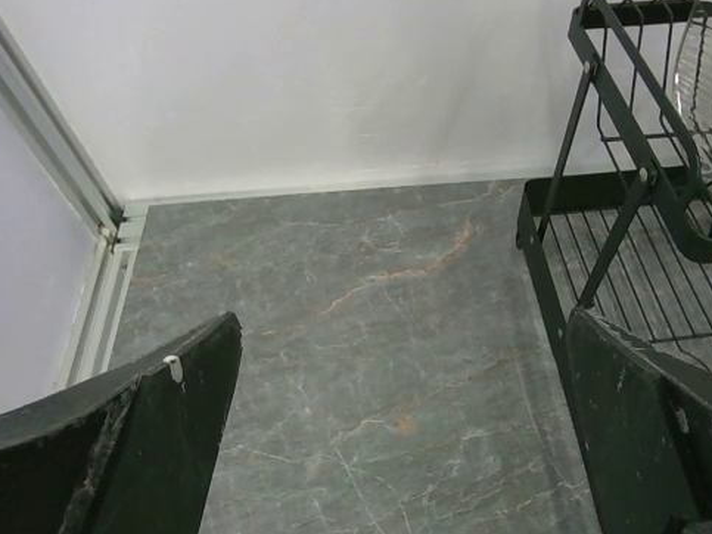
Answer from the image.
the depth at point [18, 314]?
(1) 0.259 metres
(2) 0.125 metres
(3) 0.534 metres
3
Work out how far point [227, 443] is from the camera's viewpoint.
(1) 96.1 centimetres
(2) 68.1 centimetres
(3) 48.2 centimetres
3
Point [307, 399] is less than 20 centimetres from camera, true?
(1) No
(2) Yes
1
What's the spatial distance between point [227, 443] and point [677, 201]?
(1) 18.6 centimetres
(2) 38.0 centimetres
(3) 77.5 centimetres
2
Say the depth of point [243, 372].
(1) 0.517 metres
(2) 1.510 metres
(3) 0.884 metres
1
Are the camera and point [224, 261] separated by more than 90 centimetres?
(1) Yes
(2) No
2
